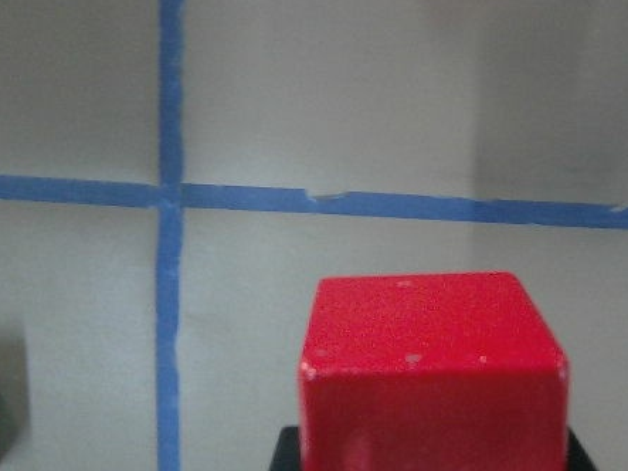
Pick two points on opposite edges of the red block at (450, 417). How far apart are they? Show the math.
Actual size ≈ 4.9 cm
Edge pixels: (302, 417), (564, 417)
Size in the image = 564 - 302 = 262 px
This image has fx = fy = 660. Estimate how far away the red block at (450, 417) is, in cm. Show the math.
Depth = focal length · actual size / size in the image = 660 · 4.9 / 262 = 12.3 cm
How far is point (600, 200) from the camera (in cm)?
26.4
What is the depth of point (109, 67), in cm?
25.5
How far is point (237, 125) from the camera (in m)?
0.259
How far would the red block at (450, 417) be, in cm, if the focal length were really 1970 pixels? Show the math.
Depth = focal length · actual size / size in the image = 1970 · 4.9 / 262 = 36.8 cm
